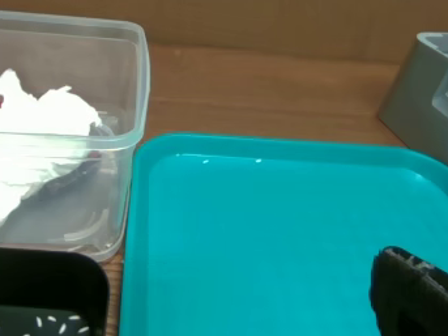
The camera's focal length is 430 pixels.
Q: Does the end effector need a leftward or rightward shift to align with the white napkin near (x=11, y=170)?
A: left
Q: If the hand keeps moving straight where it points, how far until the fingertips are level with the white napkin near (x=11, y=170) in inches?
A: about 6.9 inches
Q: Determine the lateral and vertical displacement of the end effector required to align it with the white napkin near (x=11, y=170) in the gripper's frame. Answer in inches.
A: 4.3 inches left, then 3.6 inches down
